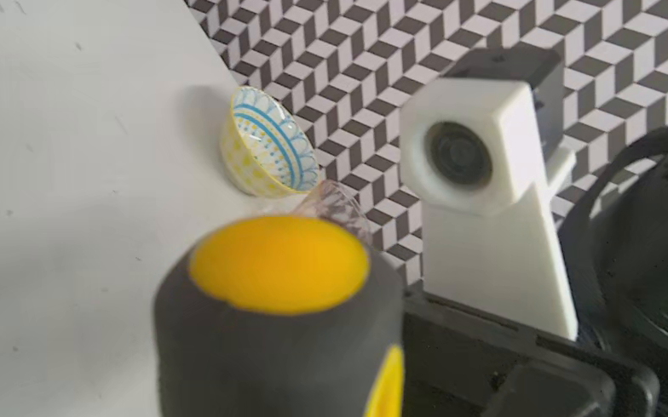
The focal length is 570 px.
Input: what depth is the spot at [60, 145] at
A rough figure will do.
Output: about 0.40 metres
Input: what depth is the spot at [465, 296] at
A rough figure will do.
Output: about 0.20 metres
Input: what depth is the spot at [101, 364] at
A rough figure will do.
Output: about 0.35 metres
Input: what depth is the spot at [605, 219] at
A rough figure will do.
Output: about 0.24 metres
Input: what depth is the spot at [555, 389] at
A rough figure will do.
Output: about 0.17 metres
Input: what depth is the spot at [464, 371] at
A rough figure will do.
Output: about 0.18 metres
